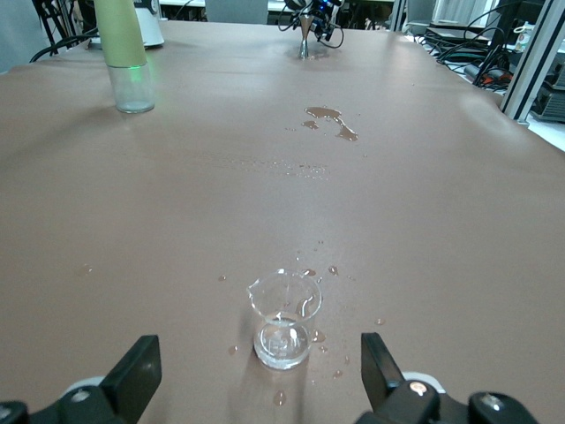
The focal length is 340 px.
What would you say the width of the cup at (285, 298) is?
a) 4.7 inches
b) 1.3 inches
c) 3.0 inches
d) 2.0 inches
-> d) 2.0 inches
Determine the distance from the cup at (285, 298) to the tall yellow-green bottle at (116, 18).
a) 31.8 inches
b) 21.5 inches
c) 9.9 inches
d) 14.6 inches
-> b) 21.5 inches
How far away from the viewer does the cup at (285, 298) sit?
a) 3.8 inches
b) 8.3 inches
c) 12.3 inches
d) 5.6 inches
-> c) 12.3 inches
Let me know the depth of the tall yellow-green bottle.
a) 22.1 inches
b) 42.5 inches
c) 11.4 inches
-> a) 22.1 inches
